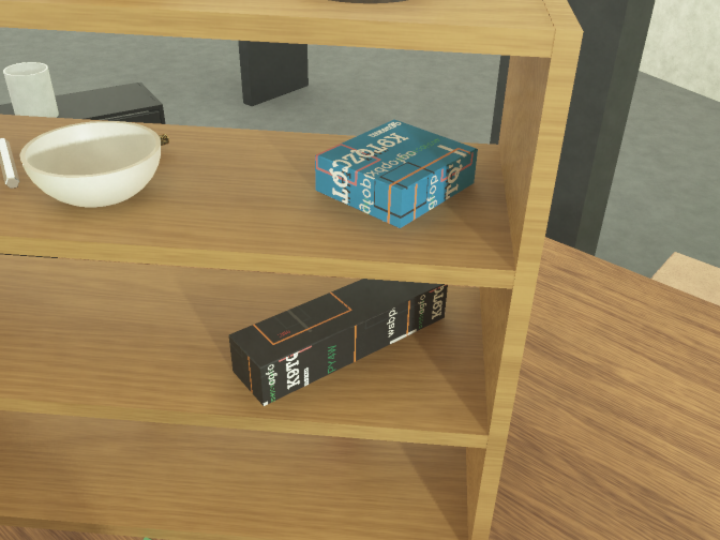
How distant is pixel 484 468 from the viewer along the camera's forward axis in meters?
0.521

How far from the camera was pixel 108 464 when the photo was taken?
657 mm

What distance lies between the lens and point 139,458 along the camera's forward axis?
663 millimetres

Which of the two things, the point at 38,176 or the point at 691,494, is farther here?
the point at 691,494

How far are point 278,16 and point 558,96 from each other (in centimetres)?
14.5

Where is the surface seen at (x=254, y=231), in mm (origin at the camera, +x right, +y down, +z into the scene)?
(-66, -24, 455)

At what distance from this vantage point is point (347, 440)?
682 millimetres

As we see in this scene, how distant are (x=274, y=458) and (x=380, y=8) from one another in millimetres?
434

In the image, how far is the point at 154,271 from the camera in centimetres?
66.3

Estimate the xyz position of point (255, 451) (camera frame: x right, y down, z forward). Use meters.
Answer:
(-0.096, 0.168, 0.670)

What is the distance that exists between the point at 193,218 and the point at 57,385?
181 mm

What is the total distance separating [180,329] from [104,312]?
0.233ft

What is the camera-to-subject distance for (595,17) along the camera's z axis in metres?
1.649

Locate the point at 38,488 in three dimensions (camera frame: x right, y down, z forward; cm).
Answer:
(-27.9, 18.9, 63.5)

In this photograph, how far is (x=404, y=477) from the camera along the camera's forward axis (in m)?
0.647

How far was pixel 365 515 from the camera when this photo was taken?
0.613 metres

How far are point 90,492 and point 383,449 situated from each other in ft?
0.850

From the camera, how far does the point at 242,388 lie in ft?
1.769

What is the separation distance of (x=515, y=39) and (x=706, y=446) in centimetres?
52.2
